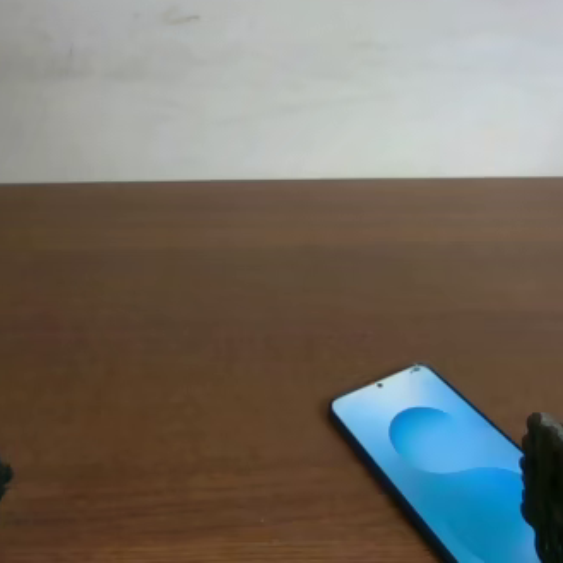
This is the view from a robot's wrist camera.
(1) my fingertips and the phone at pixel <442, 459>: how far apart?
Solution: 23.0 centimetres.
